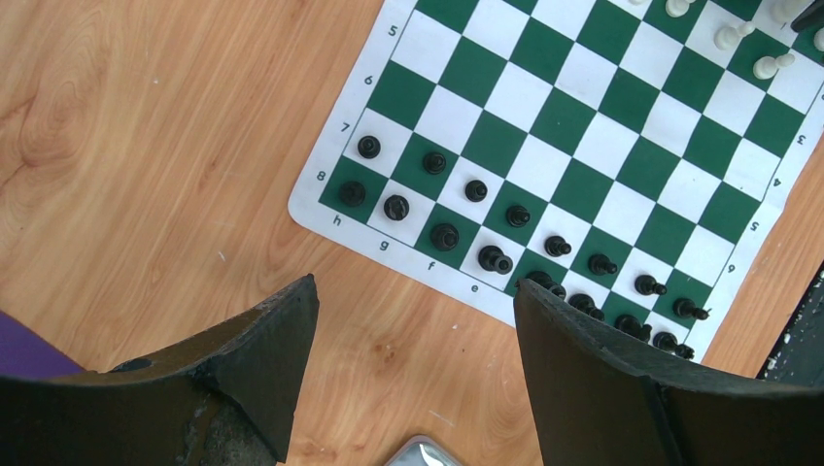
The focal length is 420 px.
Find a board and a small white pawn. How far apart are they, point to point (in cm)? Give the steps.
Board: at (582, 104), depth ≈ 30.3 cm
Small white pawn: at (768, 65), depth ≈ 30.4 cm
Difference in the image plane ≈ 14.0 cm
Depth difference = 30.4 - 30.3 = 0.1 cm
Distance = √(difference in the image plane² + depth difference²) = √(14.0² + 0.1²) = 14.0 cm
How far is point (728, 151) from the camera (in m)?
0.31
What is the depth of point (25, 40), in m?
0.28
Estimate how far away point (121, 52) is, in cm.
28.0
